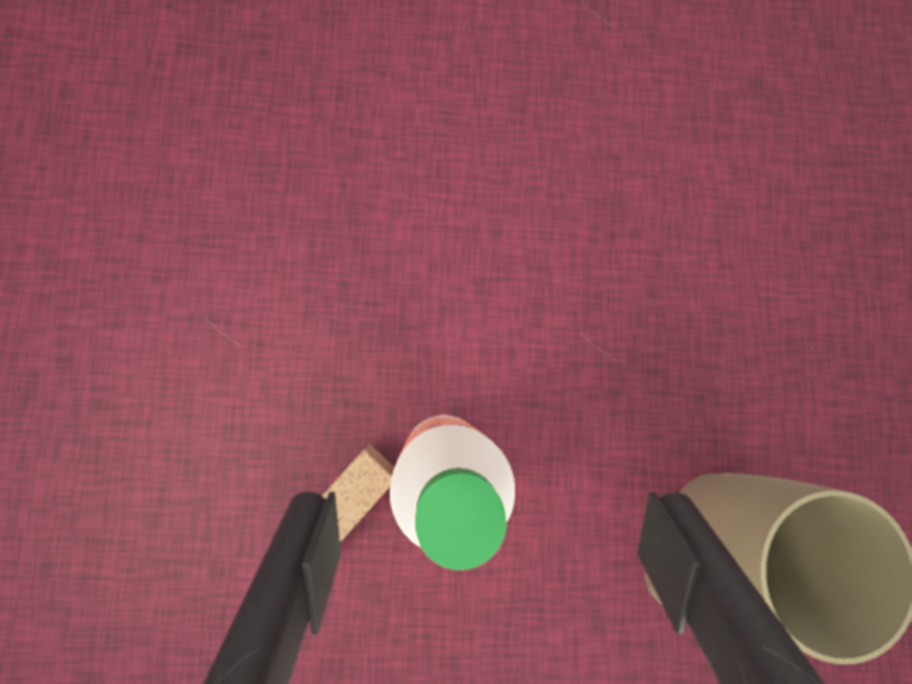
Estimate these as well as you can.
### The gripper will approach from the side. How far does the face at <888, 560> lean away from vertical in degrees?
1°.

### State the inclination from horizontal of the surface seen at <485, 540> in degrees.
0°.

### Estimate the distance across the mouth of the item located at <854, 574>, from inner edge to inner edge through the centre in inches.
2.9 in.

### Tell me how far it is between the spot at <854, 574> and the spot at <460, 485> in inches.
9.7 in.

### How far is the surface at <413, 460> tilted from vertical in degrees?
24°.

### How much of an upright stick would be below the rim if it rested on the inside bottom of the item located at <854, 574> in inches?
3.4 in.

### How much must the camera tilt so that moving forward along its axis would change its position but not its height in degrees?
83°.

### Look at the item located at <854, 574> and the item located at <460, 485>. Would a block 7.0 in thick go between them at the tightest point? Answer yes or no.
No.

